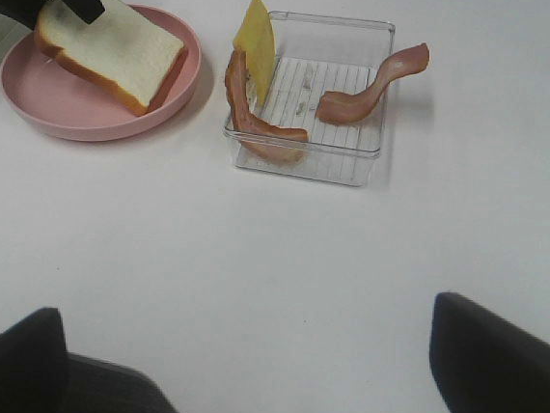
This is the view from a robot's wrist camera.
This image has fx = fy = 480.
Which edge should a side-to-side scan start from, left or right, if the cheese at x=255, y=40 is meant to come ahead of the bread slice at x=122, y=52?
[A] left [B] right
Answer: [B]
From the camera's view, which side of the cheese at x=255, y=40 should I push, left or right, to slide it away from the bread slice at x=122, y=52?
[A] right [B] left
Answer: [B]
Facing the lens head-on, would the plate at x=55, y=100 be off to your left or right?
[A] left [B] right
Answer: [B]
